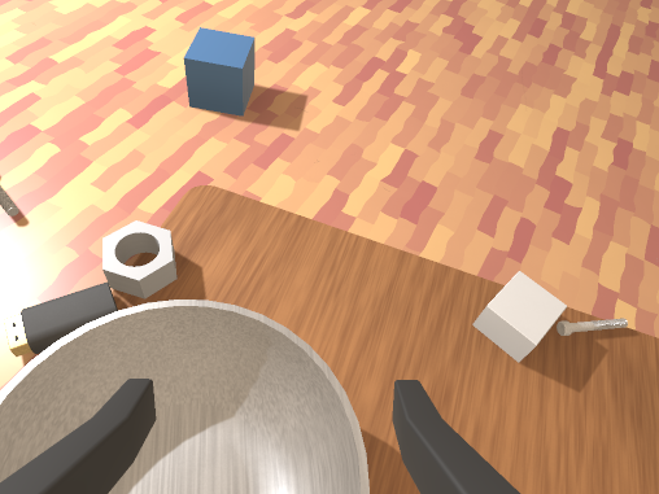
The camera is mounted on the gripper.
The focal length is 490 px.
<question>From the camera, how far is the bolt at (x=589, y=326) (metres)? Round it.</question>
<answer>0.26</answer>
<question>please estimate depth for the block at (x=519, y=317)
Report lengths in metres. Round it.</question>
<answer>0.24</answer>
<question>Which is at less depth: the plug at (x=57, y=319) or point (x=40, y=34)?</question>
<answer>plug at (x=57, y=319)</answer>
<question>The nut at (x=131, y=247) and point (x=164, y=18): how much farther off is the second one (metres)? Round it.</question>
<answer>0.14</answer>
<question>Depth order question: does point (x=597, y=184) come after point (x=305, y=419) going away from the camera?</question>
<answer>yes</answer>
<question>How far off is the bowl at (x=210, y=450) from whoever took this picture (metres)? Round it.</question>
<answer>0.20</answer>
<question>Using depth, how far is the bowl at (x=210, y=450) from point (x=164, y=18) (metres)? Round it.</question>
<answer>0.34</answer>
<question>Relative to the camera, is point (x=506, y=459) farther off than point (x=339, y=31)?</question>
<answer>no</answer>
